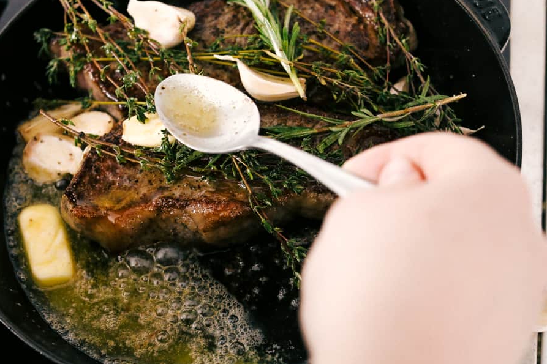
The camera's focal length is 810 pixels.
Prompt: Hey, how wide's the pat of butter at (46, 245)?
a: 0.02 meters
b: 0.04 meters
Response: a: 0.02 meters

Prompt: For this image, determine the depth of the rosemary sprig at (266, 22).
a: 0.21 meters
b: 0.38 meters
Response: b: 0.38 meters

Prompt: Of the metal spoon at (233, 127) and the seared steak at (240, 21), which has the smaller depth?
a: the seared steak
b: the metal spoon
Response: b: the metal spoon

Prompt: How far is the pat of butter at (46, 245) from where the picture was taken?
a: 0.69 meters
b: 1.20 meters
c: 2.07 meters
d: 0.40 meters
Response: d: 0.40 meters

